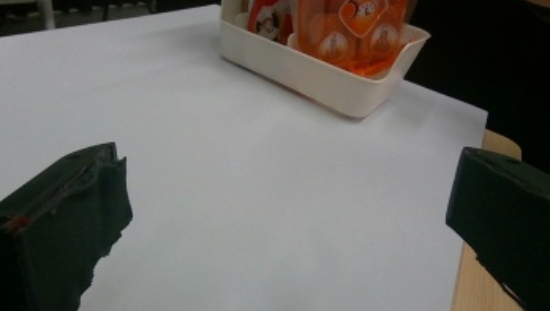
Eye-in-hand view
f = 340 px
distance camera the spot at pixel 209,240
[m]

0.216 m

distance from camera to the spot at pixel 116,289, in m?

0.176 m

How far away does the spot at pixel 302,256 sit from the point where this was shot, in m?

0.224 m

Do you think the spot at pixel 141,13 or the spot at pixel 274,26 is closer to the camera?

The spot at pixel 274,26

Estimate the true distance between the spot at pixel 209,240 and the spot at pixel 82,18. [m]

2.379 m

